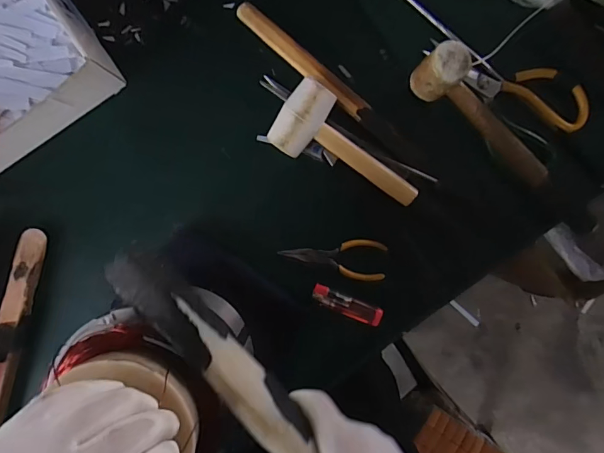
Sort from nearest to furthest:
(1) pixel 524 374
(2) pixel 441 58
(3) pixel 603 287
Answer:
(2) pixel 441 58 < (3) pixel 603 287 < (1) pixel 524 374

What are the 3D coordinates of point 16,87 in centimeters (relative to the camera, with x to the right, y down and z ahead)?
(-30.4, -14.9, 46.4)

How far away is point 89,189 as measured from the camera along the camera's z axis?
51.4 centimetres

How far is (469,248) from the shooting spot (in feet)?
1.521

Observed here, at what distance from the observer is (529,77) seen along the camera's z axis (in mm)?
462

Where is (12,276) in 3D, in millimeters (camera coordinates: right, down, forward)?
(-326, 56, 490)

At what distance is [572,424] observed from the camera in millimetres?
1303

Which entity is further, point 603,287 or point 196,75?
point 603,287

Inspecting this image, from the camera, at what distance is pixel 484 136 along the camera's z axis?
0.455 meters

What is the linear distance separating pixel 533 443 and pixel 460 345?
396 mm

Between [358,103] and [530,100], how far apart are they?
19.3cm

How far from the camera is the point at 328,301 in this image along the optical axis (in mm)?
488

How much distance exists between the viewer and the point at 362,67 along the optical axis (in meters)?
0.488

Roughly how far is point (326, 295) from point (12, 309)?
0.355 metres

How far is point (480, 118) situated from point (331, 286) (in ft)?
0.807

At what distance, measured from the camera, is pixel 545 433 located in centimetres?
130.4

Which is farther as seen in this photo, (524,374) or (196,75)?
(524,374)

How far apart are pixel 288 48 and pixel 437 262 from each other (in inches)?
11.54

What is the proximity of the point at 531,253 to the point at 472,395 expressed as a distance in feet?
2.101

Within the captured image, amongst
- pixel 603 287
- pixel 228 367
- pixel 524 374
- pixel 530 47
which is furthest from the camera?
pixel 524 374

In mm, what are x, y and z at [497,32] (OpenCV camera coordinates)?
(220, -218, 472)

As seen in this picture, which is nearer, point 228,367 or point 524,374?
point 228,367

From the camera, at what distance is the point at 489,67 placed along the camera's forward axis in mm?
472
